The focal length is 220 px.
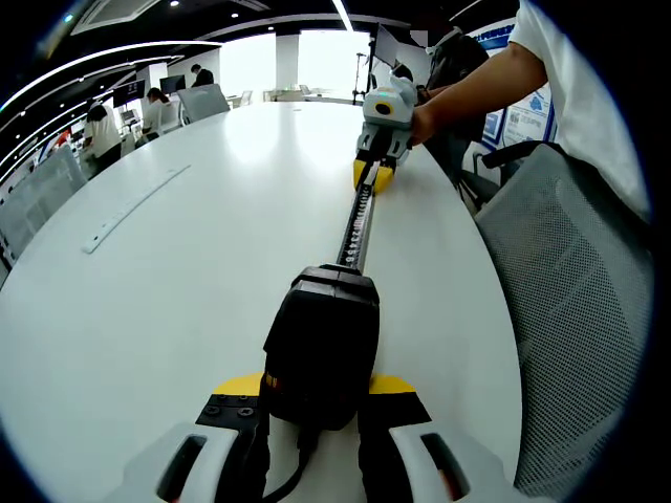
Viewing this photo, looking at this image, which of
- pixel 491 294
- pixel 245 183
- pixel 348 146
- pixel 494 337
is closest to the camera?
pixel 494 337

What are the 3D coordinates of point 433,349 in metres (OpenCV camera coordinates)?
(0.091, 0.069, 0.158)

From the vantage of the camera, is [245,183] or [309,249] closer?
[309,249]

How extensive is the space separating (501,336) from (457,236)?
15.4 cm

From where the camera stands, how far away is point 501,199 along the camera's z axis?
0.857 feet

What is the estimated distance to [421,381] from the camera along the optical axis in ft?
0.458

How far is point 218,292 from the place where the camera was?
18.4 centimetres

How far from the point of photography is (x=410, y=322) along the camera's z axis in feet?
0.577

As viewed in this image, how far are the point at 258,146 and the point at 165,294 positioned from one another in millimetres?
438

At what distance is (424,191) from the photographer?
352mm

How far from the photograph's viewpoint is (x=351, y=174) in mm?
367

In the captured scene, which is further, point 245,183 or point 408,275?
point 245,183

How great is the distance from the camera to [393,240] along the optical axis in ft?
0.814

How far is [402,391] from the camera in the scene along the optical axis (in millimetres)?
83

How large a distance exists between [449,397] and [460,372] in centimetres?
2.5

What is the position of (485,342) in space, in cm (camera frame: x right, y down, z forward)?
(15.4, 7.2, 16.0)

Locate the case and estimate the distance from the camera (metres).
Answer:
(322, 347), 0.079 metres

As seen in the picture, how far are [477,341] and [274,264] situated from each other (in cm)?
20.9
